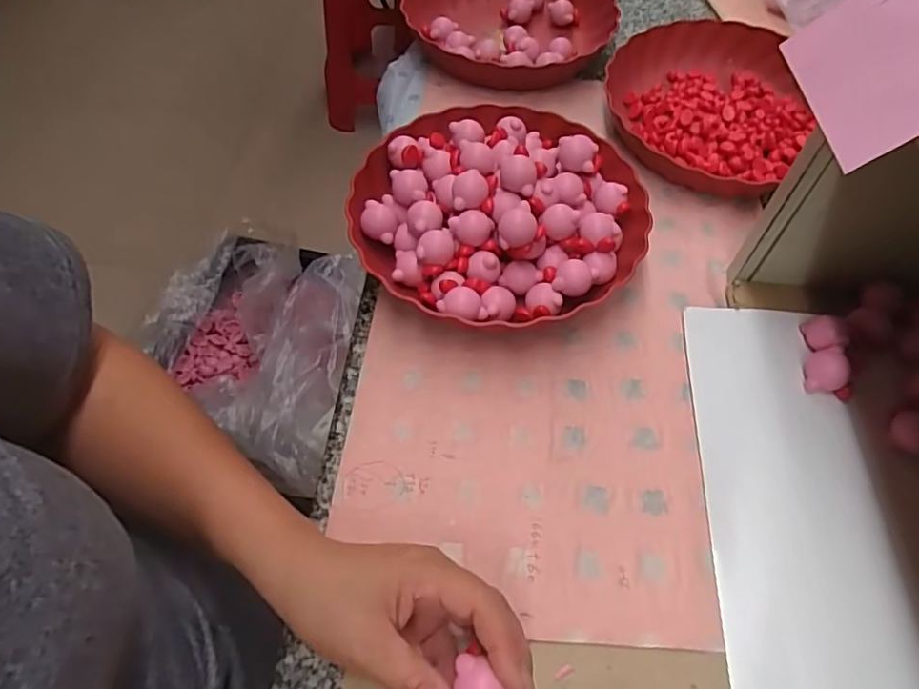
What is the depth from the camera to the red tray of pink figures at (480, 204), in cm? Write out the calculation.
Edges: (345, 215), (652, 215)
Actual size across the line of sight ≈ 26.1 cm
Size in the image = 652 - 345 = 307 px
Focal length ≈ 560 px
Distance from the camera = focal length × actual size / size in the image = 560 × 26.1 / 307 = 47.6 cm
